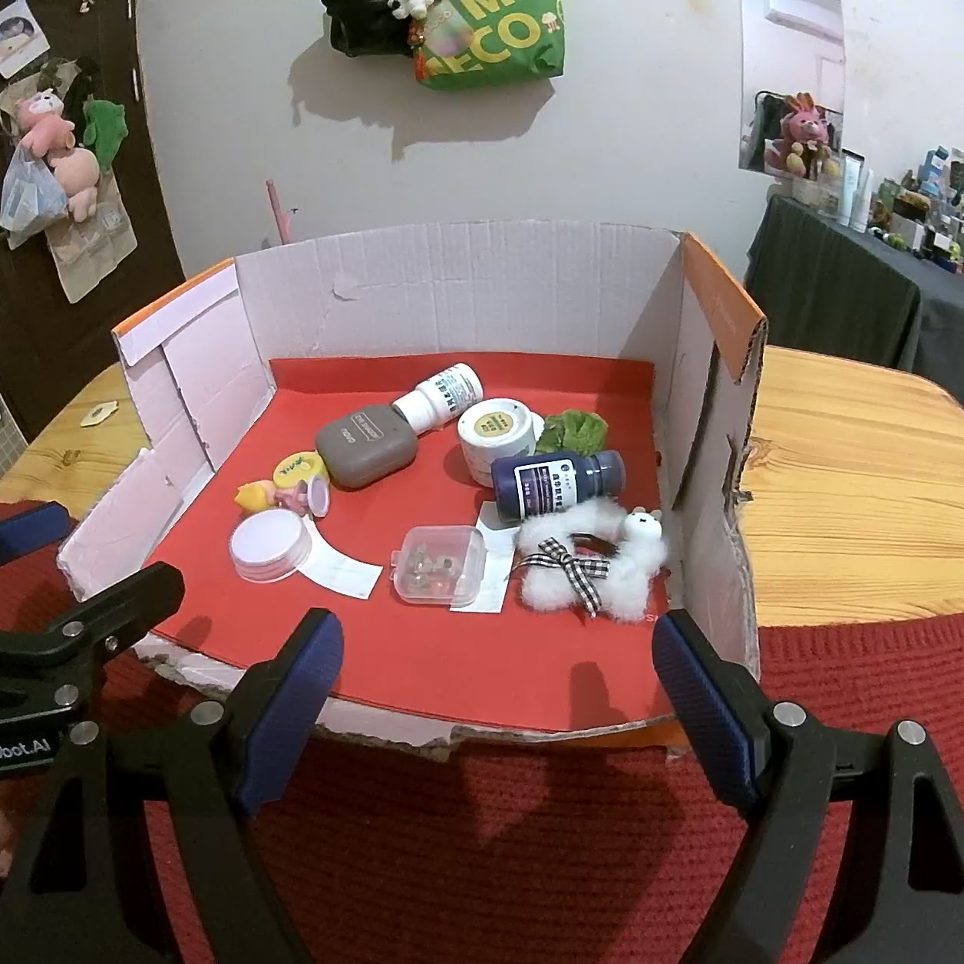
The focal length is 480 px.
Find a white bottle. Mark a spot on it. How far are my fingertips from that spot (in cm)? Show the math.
Where the fingertips would meet: pixel (496, 620), depth ≈ 12.9 cm
White bottle: pixel (453, 389), depth ≈ 25.9 cm
Forward = object depth - fingertip depth = 25.9 - 12.9 = 13.0 cm
Right of the fingertips ≈ -2.3 cm
Down from the fingertips ≈ -9.2 cm
Straight-line distance = sqrt(forward^2 + right^2 + down^2) = sqrt(13.0^2 + (-2.3)^2 + (-9.2)^2) = 16.1 cm
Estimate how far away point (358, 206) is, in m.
1.111
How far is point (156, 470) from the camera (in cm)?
21.6
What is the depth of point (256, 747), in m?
0.062
